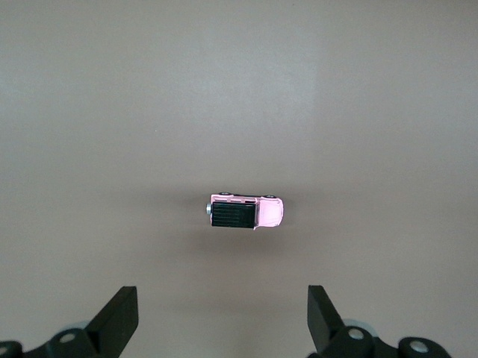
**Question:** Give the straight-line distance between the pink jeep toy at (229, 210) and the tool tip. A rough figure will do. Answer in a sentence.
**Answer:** The pink jeep toy at (229, 210) is located 0.30 metres from the end effector's fingertips.

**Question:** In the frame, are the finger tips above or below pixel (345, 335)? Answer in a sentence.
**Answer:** In the frame, the finger tips are above pixel (345, 335).

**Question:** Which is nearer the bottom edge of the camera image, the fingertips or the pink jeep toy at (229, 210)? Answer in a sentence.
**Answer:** The fingertips are closer to the bottom edge than the pink jeep toy at (229, 210).

